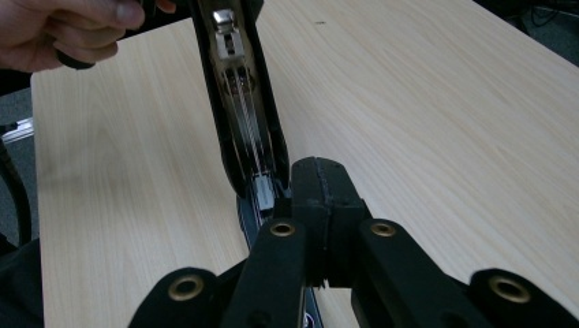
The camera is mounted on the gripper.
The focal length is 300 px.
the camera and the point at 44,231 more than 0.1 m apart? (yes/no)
yes
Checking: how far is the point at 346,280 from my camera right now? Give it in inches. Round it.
3
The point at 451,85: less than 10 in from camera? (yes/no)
no
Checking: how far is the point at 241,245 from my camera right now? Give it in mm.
256
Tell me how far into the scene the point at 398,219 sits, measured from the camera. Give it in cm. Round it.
26
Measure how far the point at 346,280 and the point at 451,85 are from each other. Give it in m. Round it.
0.34
